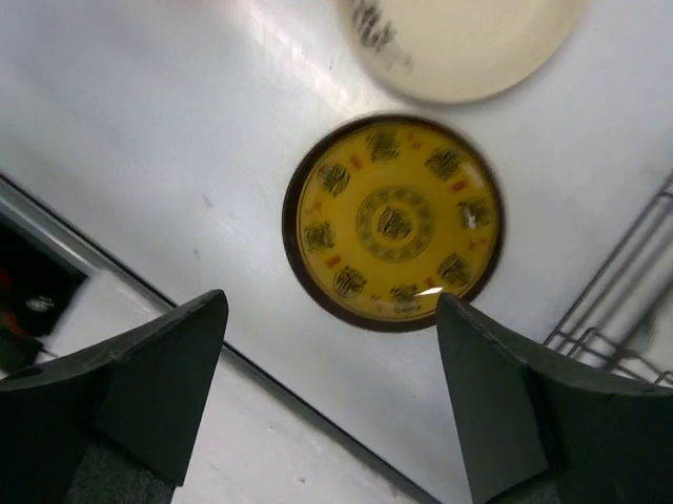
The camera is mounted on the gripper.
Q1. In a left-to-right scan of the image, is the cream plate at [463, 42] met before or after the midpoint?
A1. after

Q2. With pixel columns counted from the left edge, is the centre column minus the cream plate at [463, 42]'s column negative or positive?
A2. negative

